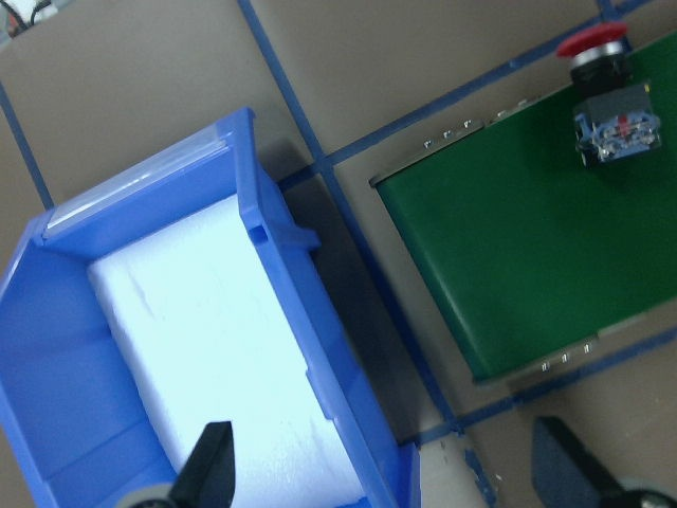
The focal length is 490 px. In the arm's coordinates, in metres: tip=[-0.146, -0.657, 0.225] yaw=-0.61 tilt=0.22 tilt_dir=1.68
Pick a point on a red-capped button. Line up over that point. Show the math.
Red-capped button: at (607, 32)
Spot straight below the gripper: (403, 341)
Error right in the image ≈ 0.123 m
Error up in the image ≈ 0.186 m
Image right, in the arm's axes = (cos(yaw), sin(yaw)) = (cos(-0.61), sin(-0.61)) = (0.820, -0.573)
Image up, in the arm's axes = (-sin(yaw), cos(yaw)) = (0.573, 0.820)
Move = error right × image right + error up × image up = 0.123 × (0.820, -0.573) + 0.186 × (0.573, 0.820) = (0.207, 0.082) m
Goal = tip + move = (-0.146, -0.657) + (0.207, 0.082) = (0.061, -0.575) m
Length of the move = √(0.207² + 0.082²) = 0.223 m
Lined up before the move (within 0.02 m)? 0.223 ≥ 0.02, so no
